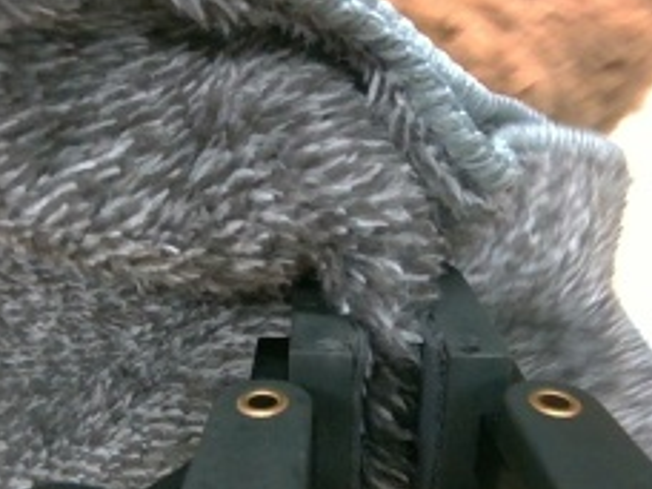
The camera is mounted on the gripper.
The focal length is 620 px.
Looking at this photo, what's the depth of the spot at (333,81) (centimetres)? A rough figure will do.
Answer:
9 centimetres
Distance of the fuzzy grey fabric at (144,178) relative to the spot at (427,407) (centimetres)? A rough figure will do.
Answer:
5 centimetres
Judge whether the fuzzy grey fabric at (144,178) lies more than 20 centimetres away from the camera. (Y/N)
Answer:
N
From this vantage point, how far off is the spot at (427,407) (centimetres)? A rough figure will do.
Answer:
8 centimetres
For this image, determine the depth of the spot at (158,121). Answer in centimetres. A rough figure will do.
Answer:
9 centimetres
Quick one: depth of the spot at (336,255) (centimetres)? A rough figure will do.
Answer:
9 centimetres
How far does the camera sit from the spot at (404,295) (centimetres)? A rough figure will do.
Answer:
9 centimetres
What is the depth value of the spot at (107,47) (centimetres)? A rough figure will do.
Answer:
9 centimetres
